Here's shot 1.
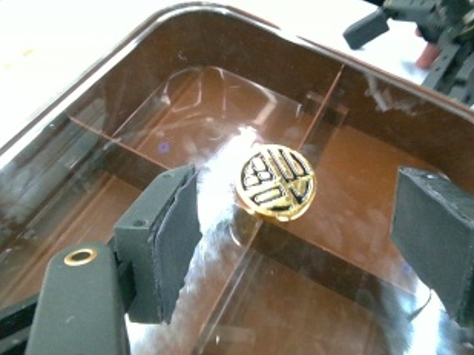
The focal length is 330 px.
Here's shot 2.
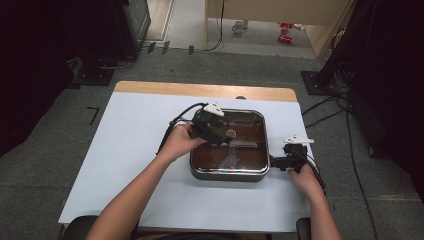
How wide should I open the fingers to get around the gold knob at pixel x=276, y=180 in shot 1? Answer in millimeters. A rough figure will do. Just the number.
31
